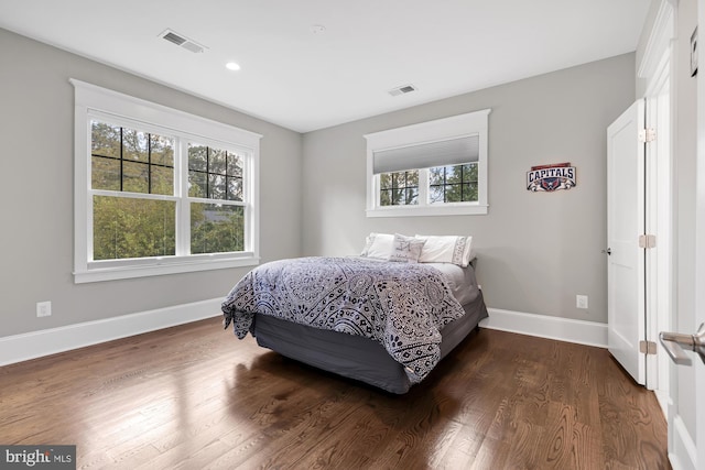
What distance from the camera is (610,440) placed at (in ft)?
5.48

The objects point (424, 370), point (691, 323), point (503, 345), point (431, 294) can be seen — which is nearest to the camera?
point (691, 323)

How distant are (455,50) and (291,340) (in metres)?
2.88

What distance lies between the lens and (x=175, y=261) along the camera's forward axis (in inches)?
146

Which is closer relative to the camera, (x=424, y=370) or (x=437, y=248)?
(x=424, y=370)

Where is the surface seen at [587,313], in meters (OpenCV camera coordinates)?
(2.25, 0.75, 3.09)

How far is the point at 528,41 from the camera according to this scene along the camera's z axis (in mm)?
2766

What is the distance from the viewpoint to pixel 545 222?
3.29 metres

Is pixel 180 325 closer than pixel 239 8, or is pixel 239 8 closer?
pixel 239 8

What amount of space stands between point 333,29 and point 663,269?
297 centimetres

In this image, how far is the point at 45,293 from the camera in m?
2.84

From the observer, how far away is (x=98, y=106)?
10.2ft

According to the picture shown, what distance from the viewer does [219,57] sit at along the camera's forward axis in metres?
3.03

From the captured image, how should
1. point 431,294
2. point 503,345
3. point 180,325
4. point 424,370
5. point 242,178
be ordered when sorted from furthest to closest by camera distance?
point 242,178
point 180,325
point 503,345
point 431,294
point 424,370

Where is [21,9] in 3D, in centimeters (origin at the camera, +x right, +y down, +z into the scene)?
(-243, -166, 237)

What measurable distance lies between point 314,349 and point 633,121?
288 centimetres

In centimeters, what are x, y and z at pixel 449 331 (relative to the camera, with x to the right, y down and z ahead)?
(78, 78, 258)

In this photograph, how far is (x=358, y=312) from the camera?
2.14 metres

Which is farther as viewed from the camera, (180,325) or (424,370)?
(180,325)

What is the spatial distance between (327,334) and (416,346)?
2.33 feet

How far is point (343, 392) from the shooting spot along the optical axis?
2.18 metres

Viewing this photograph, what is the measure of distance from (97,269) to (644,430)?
14.3 feet

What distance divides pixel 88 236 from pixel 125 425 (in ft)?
6.82
